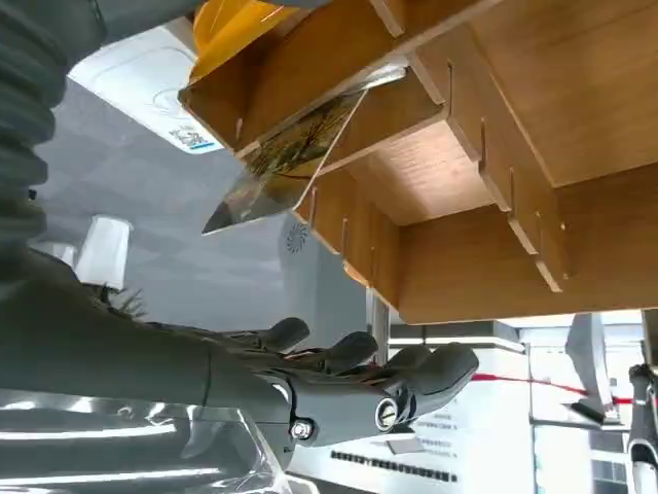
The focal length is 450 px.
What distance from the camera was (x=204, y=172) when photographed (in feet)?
7.32

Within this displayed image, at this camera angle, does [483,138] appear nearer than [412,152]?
Yes

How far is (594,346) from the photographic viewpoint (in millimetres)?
3154

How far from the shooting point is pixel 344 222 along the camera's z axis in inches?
9.64

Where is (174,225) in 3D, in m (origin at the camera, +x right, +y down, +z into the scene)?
(-1.053, -0.144, 3.064)

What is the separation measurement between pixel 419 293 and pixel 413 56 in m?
0.15

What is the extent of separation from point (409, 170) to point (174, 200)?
259.2 centimetres

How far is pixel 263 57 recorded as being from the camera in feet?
0.68

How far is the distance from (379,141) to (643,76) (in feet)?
0.33

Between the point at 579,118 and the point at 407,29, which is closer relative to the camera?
the point at 407,29

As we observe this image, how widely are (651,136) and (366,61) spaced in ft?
0.41

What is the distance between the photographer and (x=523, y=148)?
0.618 ft

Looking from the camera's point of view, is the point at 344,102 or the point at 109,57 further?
the point at 109,57

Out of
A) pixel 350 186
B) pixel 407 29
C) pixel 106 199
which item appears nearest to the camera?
pixel 407 29

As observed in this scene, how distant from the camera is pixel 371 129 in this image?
17.1cm

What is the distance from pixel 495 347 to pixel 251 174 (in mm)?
5635

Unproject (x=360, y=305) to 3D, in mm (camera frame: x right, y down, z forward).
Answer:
(91, 168, 1284)

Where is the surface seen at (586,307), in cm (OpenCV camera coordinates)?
(11.1, 2.6, 18.7)

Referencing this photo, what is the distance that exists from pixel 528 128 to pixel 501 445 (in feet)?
18.11

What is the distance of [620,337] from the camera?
445.3 cm

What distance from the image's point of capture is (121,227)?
309.1cm

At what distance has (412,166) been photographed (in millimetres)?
231

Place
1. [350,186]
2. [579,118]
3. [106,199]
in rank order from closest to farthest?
1. [579,118]
2. [350,186]
3. [106,199]
